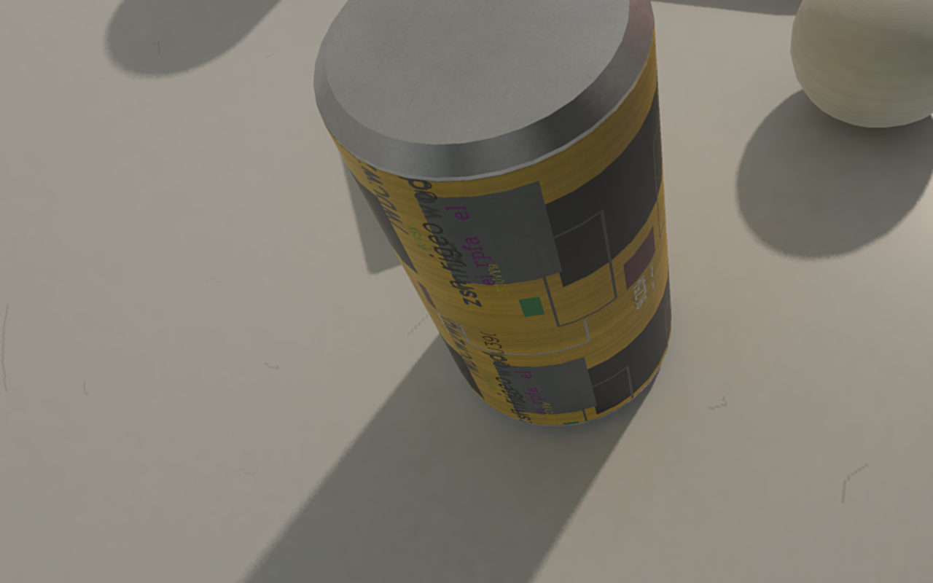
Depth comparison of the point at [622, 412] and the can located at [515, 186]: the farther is the point at [622, 412].
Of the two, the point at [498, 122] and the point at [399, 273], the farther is the point at [399, 273].
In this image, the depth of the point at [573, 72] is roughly 14 cm.
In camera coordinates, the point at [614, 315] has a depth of 20 cm.
